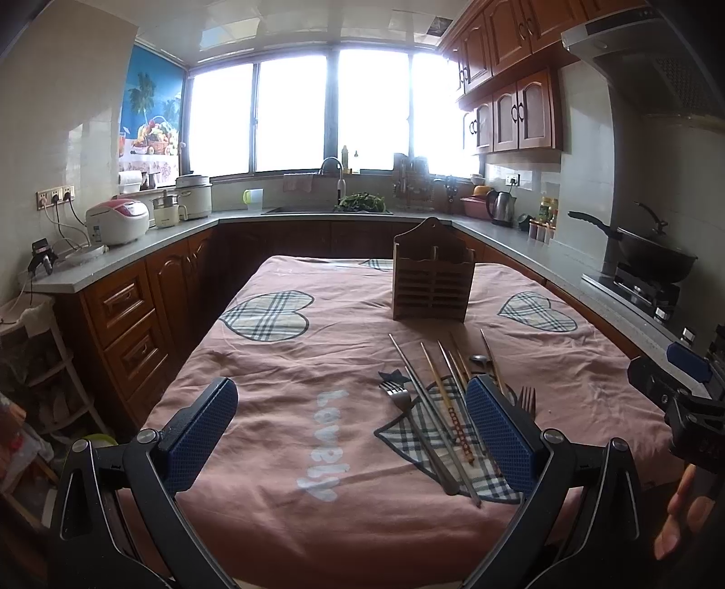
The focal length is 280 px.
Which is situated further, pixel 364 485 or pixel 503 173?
pixel 503 173

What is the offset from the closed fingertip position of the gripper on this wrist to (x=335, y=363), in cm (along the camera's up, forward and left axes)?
(-5.5, 24.4, 1.8)

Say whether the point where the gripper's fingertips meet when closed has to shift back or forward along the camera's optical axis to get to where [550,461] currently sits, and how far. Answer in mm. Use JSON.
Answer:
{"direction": "back", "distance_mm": 82}

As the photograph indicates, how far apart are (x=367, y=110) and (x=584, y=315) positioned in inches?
85.62

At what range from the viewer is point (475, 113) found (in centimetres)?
151.4

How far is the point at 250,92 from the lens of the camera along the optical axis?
6.003 ft

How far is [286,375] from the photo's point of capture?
350 mm

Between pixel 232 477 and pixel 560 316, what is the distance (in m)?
0.66

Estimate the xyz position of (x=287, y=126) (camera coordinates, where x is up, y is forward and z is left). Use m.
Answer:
(1.431, 1.988, 0.510)

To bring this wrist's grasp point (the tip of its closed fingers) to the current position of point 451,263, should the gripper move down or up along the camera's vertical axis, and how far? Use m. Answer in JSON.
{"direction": "up", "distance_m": 0.093}

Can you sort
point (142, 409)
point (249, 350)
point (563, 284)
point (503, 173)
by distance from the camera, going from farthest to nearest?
point (503, 173) > point (142, 409) > point (563, 284) > point (249, 350)

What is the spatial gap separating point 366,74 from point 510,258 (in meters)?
2.00

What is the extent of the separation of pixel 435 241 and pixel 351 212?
1.16 meters

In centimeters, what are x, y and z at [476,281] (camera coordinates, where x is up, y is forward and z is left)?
(4.3, 70.6, -34.5)

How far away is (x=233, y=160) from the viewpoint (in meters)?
2.08

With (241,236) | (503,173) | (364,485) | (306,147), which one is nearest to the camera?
(364,485)

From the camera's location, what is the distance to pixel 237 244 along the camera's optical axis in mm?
1606

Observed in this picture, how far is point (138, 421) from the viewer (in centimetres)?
80.3

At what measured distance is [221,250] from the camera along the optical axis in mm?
1618

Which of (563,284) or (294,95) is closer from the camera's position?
(563,284)

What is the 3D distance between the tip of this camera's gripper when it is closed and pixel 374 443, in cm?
17.0

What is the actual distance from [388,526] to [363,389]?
0.18 meters

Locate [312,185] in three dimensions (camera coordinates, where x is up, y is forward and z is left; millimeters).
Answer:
(837, 1971, 273)

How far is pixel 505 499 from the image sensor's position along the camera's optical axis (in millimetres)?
175

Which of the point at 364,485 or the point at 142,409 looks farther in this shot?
the point at 142,409

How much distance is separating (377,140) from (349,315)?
202.5 centimetres

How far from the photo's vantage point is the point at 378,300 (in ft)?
1.90
